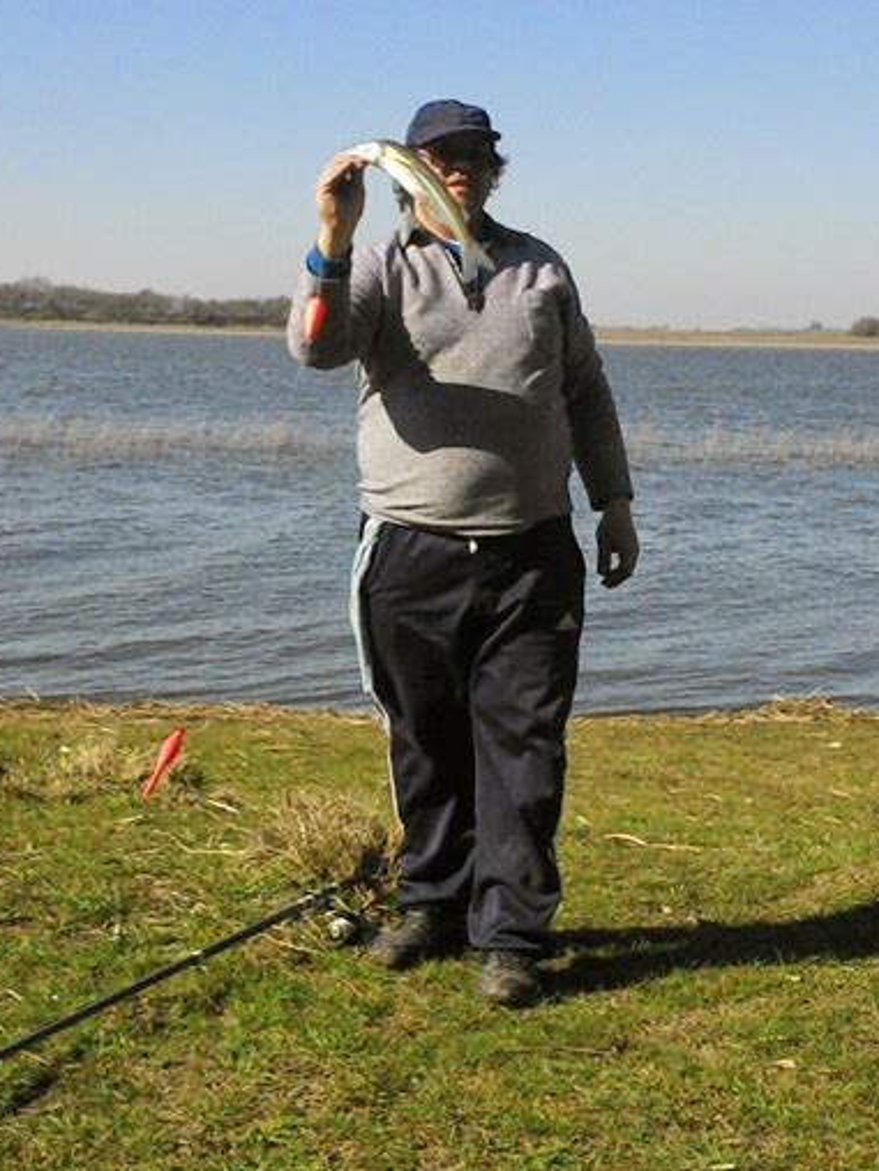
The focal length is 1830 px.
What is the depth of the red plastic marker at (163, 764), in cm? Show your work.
Edge pixels: (181, 727), (146, 800)
Actual span parallel to the image plane: about 29.9 cm
Span in pixels = sqrt((181 - 146)^2 + (800 - 727)^2) = 81 px
Depth = focal length * actual span / span in pixels = 1830 * 29.9 / 81 = 675.5 cm
